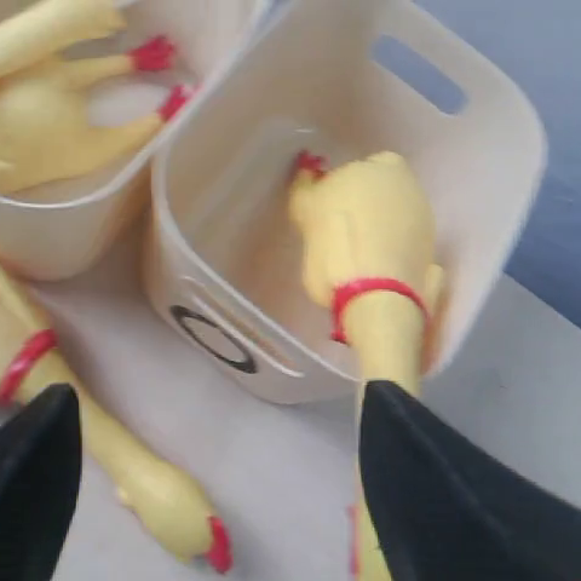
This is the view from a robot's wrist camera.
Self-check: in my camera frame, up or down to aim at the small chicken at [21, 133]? up
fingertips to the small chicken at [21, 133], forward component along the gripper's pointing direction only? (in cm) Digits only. 27.2
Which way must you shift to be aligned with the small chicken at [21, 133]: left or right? left
